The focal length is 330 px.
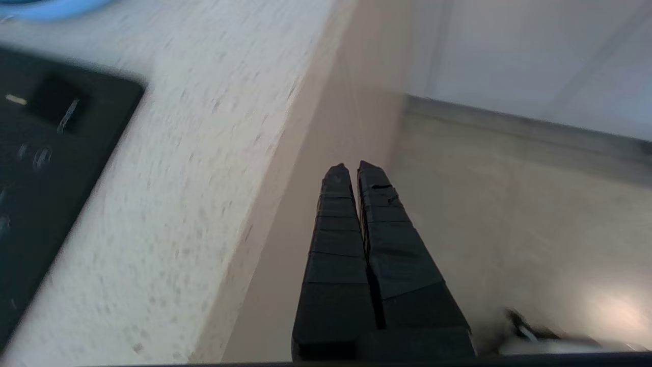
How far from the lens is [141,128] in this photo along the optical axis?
0.201m

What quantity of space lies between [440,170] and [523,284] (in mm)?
371

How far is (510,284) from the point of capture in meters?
0.875

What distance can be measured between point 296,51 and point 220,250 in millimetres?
122

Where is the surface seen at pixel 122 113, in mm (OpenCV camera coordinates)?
(-124, -46, 202)

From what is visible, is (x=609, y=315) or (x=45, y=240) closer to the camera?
(x=45, y=240)

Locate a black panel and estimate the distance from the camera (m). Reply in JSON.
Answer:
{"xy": [45, 167], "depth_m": 0.199}

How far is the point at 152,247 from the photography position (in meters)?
0.176

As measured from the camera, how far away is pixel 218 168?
0.602 feet

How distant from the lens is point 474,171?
95.6cm

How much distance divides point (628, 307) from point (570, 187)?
31.9 centimetres

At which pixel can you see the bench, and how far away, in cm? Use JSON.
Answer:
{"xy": [193, 167], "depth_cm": 18.6}

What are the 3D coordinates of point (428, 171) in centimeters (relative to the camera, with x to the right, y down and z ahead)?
(30.4, -5.2, 97.6)

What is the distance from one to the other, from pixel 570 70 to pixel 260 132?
795mm

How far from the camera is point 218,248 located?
0.170 metres

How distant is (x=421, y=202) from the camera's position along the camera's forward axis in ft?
3.148

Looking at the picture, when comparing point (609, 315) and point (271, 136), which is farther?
point (609, 315)

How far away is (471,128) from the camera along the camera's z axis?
38.80 inches

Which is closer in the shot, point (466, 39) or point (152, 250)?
point (152, 250)
